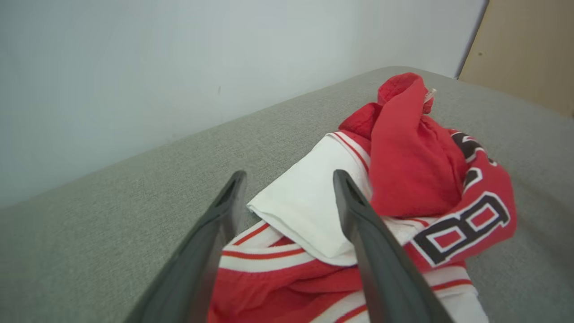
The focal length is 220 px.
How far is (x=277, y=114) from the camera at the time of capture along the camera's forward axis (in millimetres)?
347

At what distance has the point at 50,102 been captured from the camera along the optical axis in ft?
1.00

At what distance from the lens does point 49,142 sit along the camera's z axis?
325mm

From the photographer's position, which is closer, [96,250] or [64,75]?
[96,250]

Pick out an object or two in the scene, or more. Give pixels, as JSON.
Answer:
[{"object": "garment", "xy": [310, 207]}]

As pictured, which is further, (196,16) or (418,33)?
(418,33)

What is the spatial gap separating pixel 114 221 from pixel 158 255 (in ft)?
0.21

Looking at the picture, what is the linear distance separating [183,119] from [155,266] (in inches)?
13.92

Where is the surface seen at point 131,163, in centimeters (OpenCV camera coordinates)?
(-18.7, -0.8, 25.6)

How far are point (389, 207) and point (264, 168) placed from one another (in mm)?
127

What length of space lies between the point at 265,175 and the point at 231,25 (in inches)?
13.51

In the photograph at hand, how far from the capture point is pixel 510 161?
25.5cm

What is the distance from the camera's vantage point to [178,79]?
39.7 centimetres

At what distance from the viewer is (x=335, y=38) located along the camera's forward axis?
56.0 cm

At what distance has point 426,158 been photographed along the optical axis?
0.536ft

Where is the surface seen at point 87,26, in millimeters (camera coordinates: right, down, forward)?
(-285, -206, 292)

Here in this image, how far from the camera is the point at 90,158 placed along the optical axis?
1.212 ft
